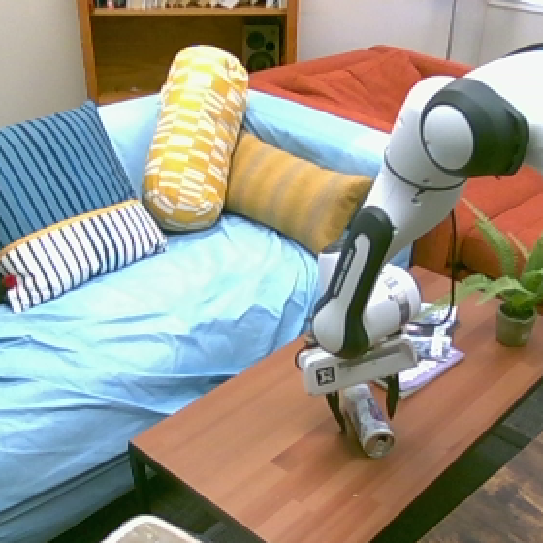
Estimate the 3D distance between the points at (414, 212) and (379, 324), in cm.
19.4
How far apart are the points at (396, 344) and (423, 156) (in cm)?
41.8
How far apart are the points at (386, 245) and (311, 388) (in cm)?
37.3
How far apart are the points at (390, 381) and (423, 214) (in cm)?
42.0
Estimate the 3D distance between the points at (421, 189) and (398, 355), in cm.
40.5
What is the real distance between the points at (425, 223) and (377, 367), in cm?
37.0
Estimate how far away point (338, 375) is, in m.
1.288
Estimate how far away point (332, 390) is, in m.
1.301
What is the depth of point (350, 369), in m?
1.288
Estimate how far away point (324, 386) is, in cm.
129.3
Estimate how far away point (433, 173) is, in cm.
93.1
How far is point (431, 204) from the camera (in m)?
0.959
